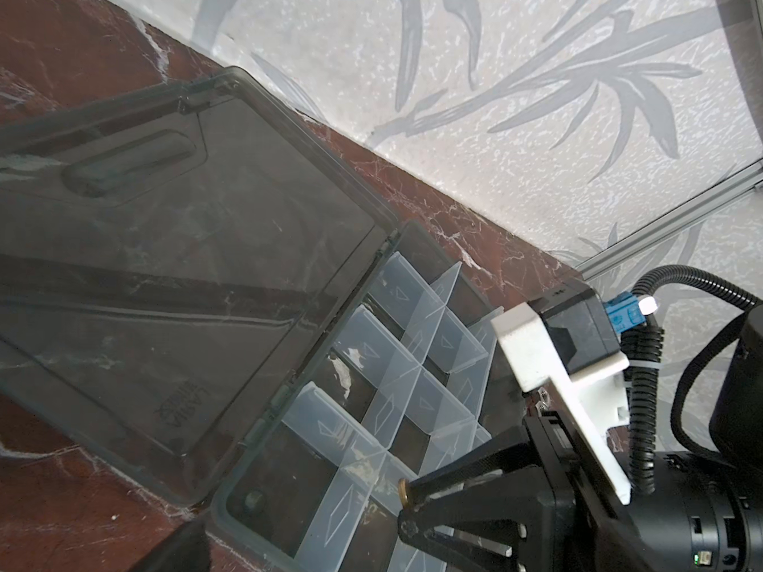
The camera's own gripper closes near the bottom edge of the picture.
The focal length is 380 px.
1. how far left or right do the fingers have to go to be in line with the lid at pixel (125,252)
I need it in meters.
left: 0.172 m
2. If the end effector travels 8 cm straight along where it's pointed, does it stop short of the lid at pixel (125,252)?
yes
